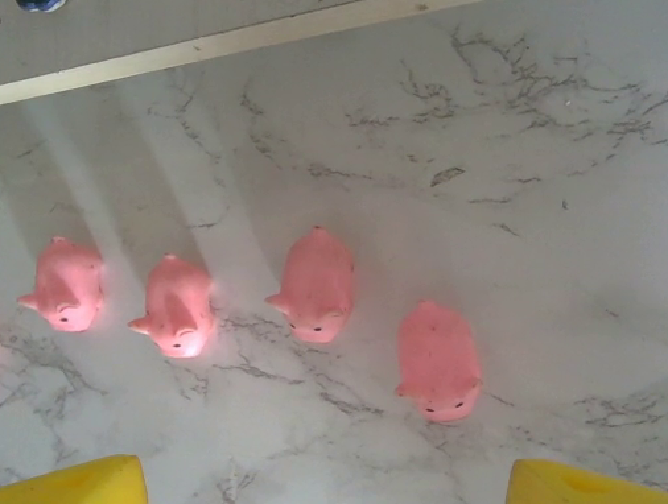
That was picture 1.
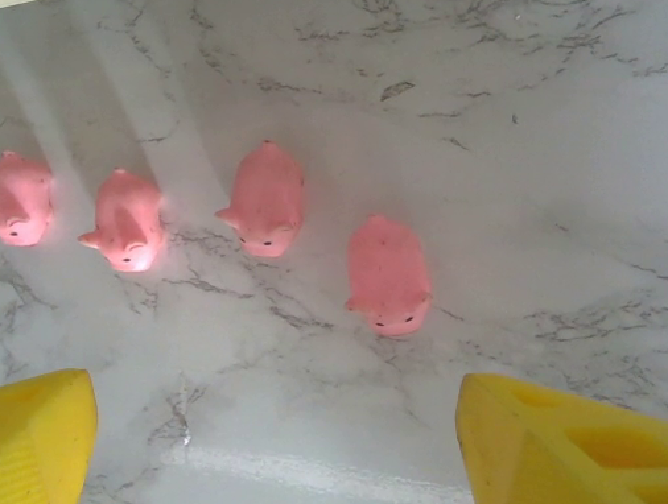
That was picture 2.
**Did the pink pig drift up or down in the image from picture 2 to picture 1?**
down

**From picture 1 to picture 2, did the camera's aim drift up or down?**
down

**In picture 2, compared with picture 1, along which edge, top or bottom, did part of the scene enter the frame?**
bottom

